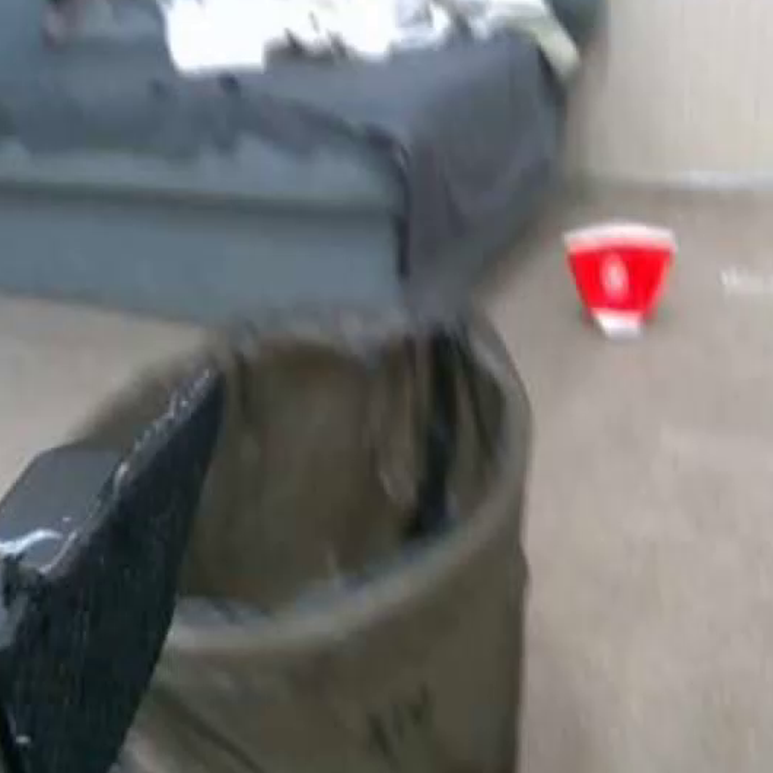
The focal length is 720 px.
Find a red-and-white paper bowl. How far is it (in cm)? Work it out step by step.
Position in the image: (619, 260)
Edge pixels: (573, 279), (664, 279)
Size in the image = 664 - 573 = 91 px
True size ≈ 12.6 cm
Distance = focal length * true size / size in the image = 720 * 12.6 / 91 = 99.7 cm
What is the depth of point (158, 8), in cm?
164.0
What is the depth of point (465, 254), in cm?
111.0
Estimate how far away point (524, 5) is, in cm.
126.0
